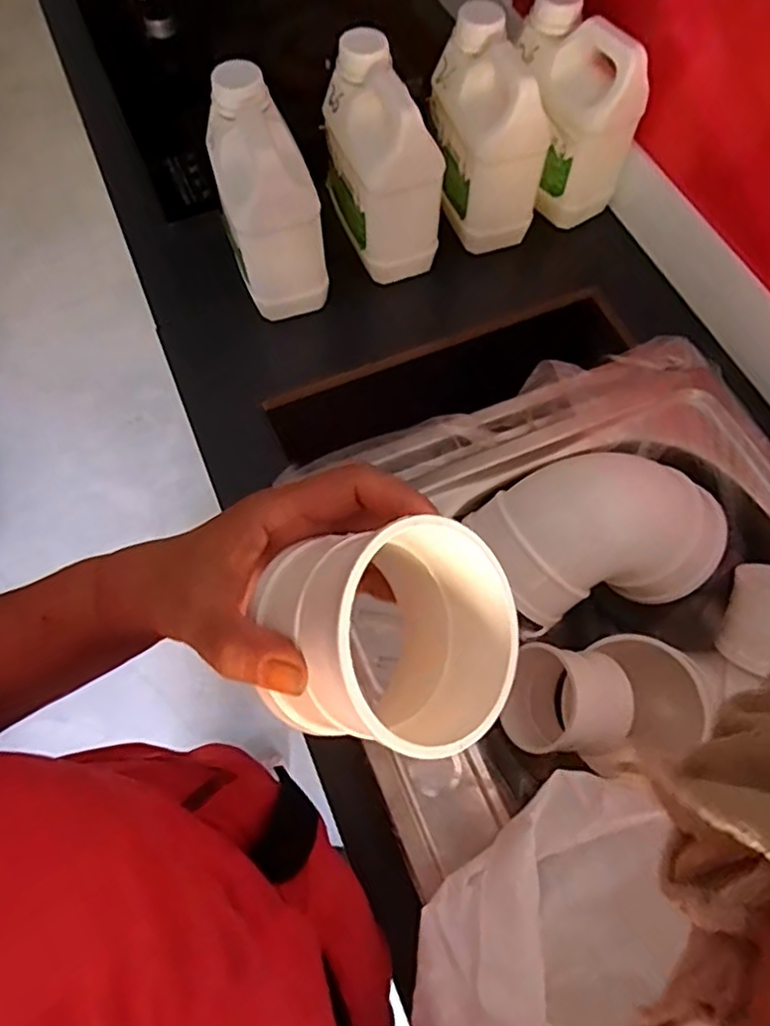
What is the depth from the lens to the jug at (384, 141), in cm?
60.4
